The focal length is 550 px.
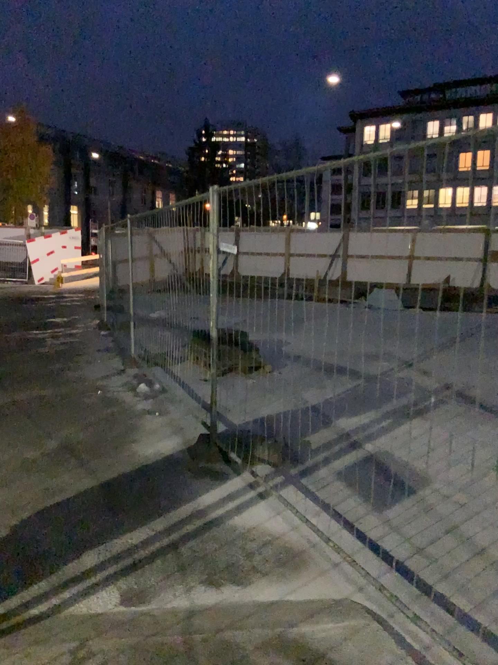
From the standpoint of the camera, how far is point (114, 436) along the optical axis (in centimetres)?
440

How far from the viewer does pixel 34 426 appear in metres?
4.65

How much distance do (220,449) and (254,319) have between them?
1.13 meters

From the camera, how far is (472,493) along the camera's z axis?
347 centimetres

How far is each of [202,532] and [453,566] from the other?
51.0 inches

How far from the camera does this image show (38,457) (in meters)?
4.00

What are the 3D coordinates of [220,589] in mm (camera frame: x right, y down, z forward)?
(-124, 1195, 2494)

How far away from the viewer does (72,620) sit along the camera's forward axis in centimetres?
227

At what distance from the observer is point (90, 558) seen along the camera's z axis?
9.00 feet

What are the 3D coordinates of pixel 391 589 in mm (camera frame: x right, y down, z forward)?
(643, 1183, 2469)

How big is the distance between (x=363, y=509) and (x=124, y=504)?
1.44 metres

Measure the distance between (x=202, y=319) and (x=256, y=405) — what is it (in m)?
1.36

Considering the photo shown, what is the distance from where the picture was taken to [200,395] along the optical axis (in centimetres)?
444

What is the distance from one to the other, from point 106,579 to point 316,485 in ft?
4.92

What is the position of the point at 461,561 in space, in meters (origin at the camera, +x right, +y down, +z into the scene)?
(1.07, 1.18, 2.76)

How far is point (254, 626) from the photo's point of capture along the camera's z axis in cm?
223

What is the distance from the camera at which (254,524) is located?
3082mm
